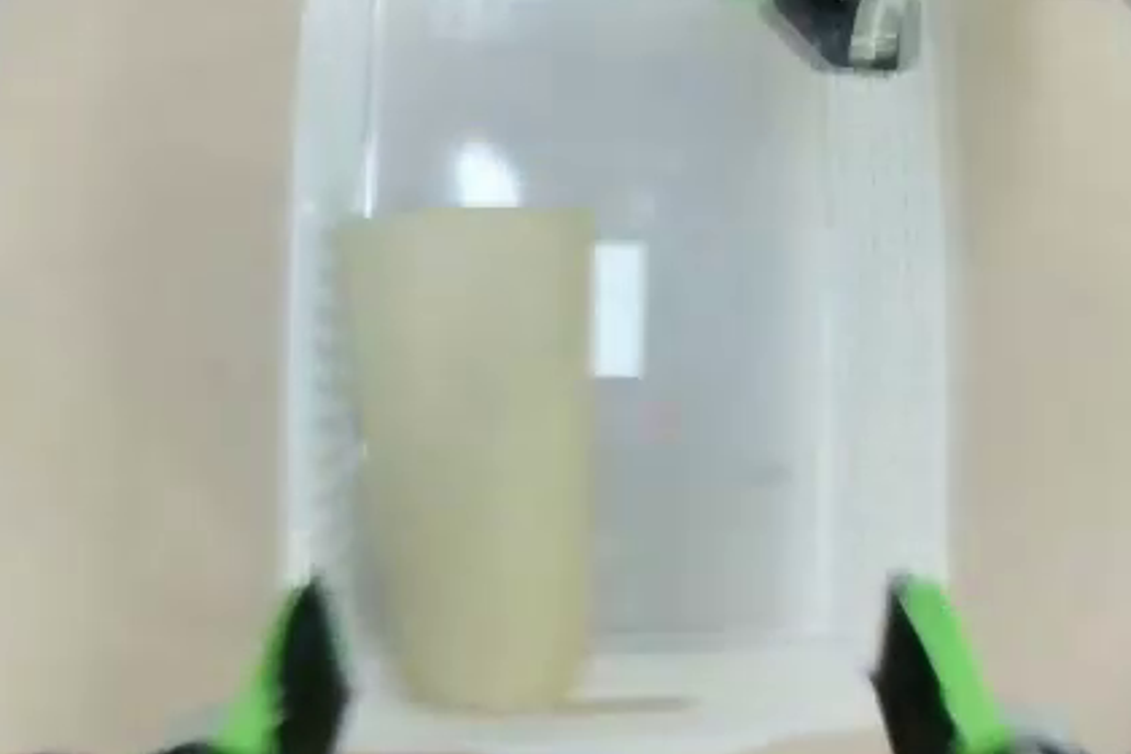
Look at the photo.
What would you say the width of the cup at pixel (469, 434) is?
about 2.8 inches
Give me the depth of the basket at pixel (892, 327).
about 15.5 inches
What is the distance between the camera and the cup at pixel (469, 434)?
about 10.9 inches
